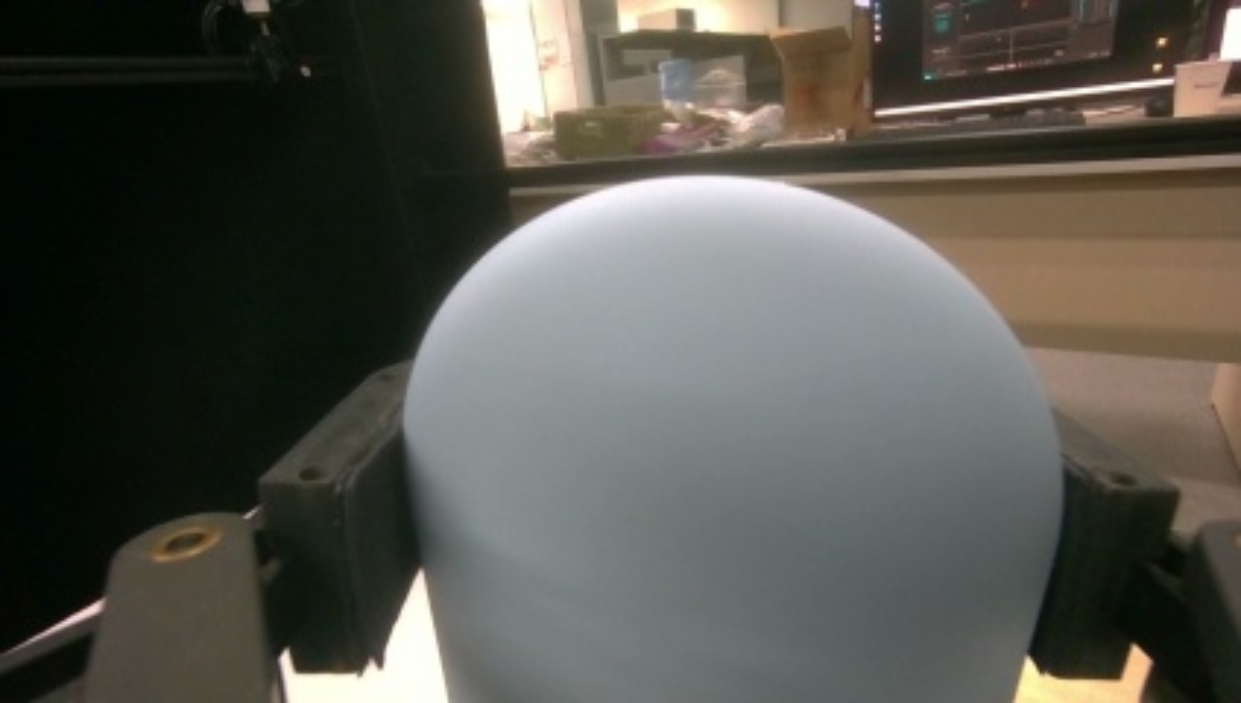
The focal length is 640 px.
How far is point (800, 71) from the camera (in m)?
1.545
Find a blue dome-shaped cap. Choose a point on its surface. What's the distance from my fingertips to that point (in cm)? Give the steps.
Where the fingertips would meet: pixel (669, 388), depth ≈ 11.2 cm
Blue dome-shaped cap: pixel (733, 440), depth ≈ 6.4 cm
Ahead = object depth − fingertip depth = 6.4 − 11.2 = -4.8 cm
Right of the fingertips ≈ 0.3 cm
Down from the fingertips ≈ 0.2 cm
Total distance = √(ahead² + right² + down²) = √((-4.8)² + 0.3² + 0.2²) = 4.8 cm
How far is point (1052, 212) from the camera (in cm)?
122.5
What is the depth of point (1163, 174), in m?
1.111
